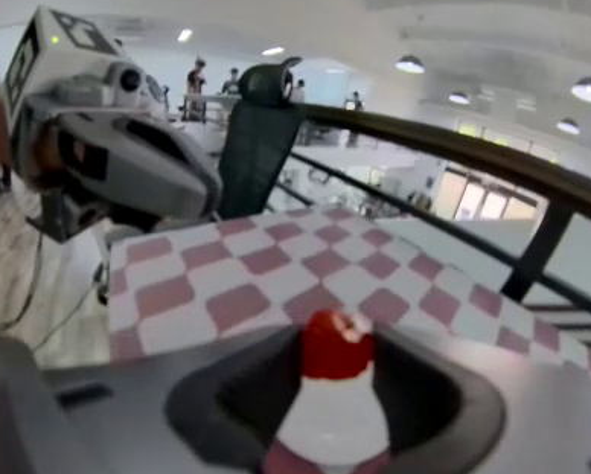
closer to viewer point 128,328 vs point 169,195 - Point 169,195.
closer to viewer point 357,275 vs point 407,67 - Point 357,275.
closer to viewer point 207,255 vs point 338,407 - Point 338,407.
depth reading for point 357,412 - 224 millimeters.
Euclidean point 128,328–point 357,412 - 298 millimeters.
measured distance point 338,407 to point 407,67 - 5152 millimeters.
